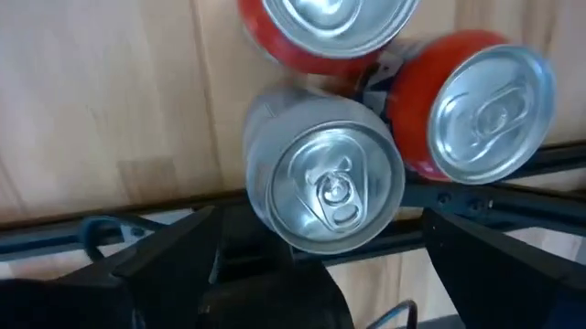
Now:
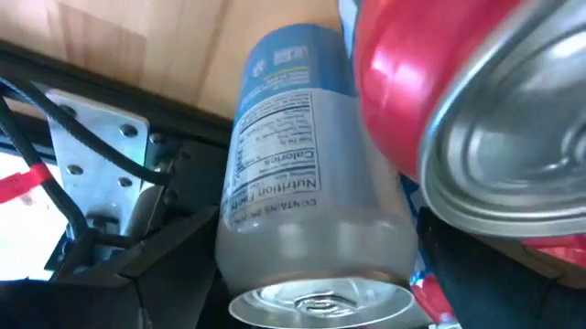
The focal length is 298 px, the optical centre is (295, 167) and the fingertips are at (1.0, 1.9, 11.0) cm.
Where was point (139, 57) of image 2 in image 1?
[172, 173]
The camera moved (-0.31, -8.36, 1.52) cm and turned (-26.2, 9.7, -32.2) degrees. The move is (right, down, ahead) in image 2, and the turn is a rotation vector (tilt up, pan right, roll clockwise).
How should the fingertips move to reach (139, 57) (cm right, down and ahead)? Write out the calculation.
In image 1: (172, 173)
Lens distortion: small
Without the rotation = (172, 173) rotated by (26.2, -9.7, 32.2) degrees = (147, -79)
Shift in y = -79 − 57 = -136 px
Pixels from centre = -79 − 167 = -246 px
Depth = (focal length × move down − pixels from centre × move ahead) ÷ shift = (298 × (-8.36) − (-246) × 1.52) ÷ (-136) = (-2491.28 − (-373.92)) ÷ (-136) = -2117.36 ÷ (-136) = 15.6 cm
Right of the camera ≈ -8.3 cm
Down from the camera ≈ -5.9 cm
From the fingertips = (right, down, depth) − fingertips = (-8.3, -5.9, 15.6) − (1.0, 1.9, 11.0) = (-9.3, -7.8, 4.6) cm
Between the fingers? no
